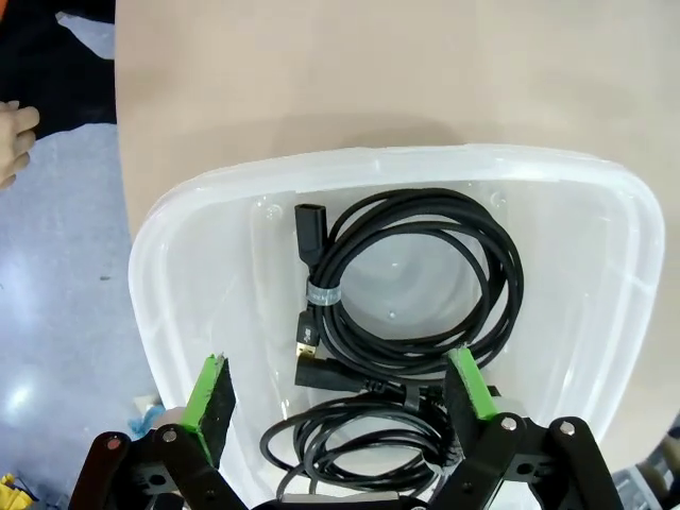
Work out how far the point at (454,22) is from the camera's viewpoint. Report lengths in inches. It's roughly 7.4 inches from the lens.
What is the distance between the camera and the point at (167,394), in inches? Close to 5.7 inches.
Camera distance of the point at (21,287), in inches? It's roughly 48.6 inches from the lens.
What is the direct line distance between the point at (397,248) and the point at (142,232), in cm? About 15.4 centimeters.
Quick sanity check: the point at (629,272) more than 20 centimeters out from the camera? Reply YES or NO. NO
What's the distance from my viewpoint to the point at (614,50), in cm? Depth: 18.8 centimeters.
